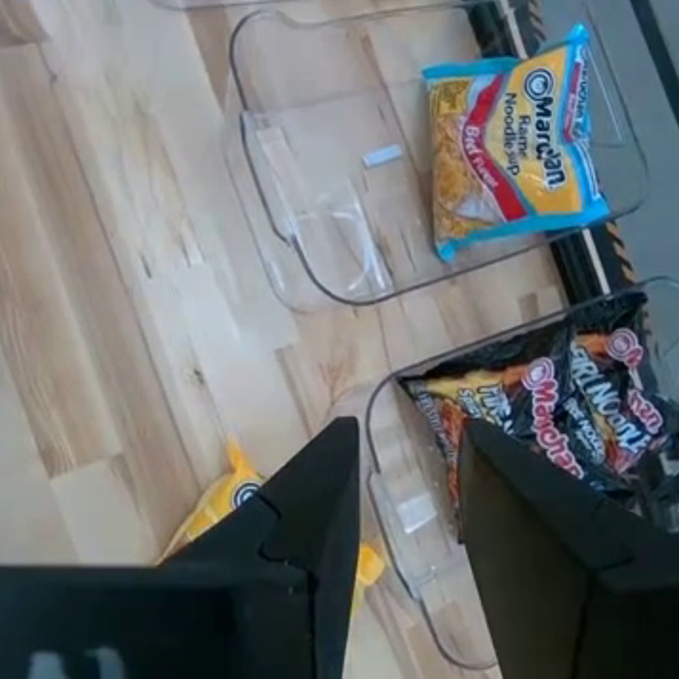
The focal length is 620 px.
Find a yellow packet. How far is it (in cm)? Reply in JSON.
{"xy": [518, 187], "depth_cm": 42.1}
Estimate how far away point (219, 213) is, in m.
0.41
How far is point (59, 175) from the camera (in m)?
0.38
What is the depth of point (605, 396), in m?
0.42
